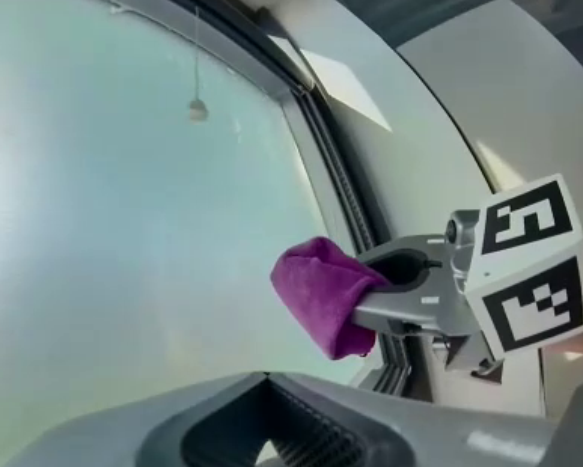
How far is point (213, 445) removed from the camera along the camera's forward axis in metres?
0.055

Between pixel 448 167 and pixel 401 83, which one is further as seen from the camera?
pixel 401 83

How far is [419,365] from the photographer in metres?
0.435

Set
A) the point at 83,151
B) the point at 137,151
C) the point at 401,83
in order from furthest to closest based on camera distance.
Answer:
the point at 401,83 > the point at 137,151 > the point at 83,151

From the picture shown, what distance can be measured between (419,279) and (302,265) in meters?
0.095

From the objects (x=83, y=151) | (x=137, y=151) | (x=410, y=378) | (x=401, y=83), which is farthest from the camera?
(x=401, y=83)

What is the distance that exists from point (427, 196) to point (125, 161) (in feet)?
1.913

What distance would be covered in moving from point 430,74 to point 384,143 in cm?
24.5

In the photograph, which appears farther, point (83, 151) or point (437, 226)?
point (437, 226)

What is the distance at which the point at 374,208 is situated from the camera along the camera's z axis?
55.6 cm

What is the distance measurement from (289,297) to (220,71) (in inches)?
20.79

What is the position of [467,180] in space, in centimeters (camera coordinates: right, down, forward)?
(40.7, -13.2, 46.4)

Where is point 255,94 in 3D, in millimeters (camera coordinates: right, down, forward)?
(-87, -368, 553)

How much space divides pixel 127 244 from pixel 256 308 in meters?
0.174

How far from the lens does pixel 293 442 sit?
7.4 cm

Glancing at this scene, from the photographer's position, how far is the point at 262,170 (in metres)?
0.416

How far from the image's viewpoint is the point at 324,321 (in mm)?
172

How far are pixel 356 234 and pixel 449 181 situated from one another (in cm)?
26.1

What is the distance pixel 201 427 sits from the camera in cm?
5.3

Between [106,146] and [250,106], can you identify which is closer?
[106,146]

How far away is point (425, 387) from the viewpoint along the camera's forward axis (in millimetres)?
423

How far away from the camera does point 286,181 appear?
1.573 ft

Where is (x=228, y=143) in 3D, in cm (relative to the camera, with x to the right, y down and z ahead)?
(-10.2, -15.1, 36.0)
